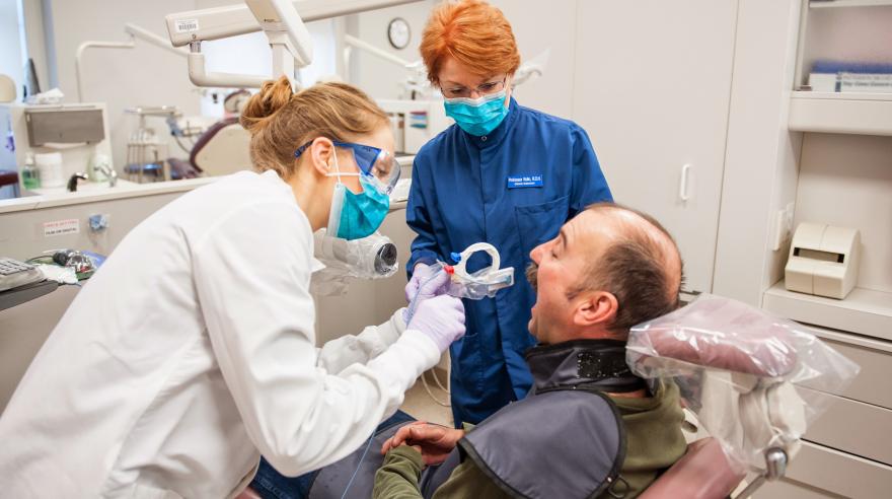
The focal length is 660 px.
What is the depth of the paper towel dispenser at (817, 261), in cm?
216.2
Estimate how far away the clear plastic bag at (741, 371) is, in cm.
87.9
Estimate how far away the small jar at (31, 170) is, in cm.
256.4
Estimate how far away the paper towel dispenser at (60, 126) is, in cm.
260.2
